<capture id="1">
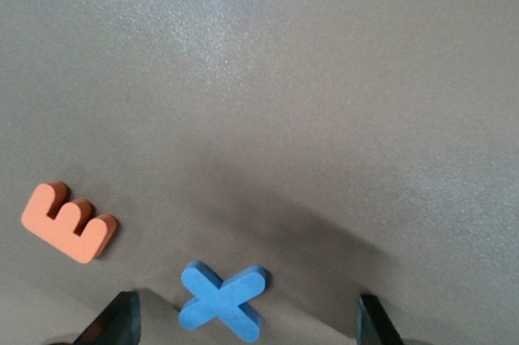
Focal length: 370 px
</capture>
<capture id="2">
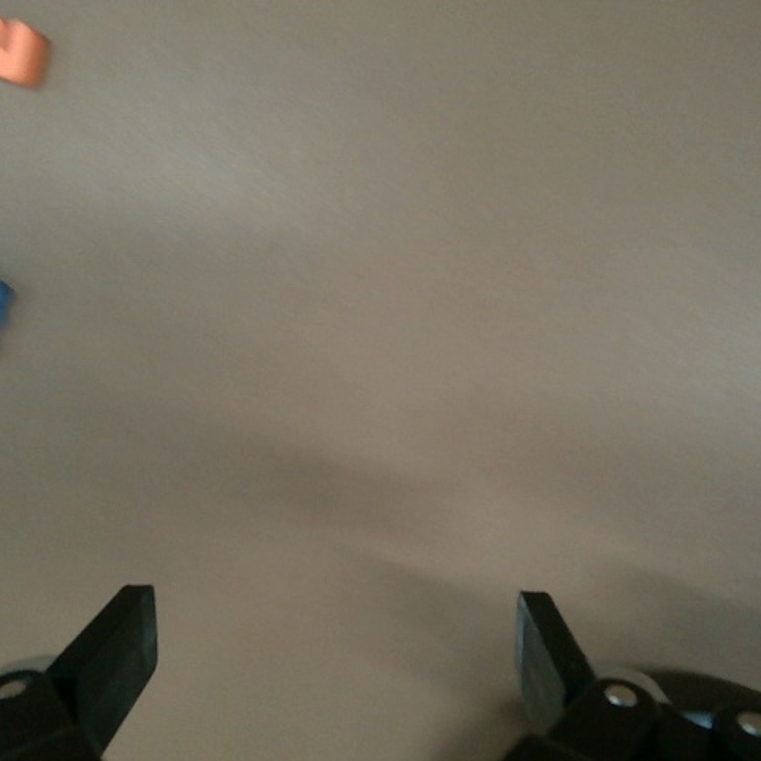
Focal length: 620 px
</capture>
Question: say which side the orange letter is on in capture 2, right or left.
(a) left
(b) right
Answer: a

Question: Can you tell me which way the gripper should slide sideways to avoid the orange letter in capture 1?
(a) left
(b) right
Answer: b

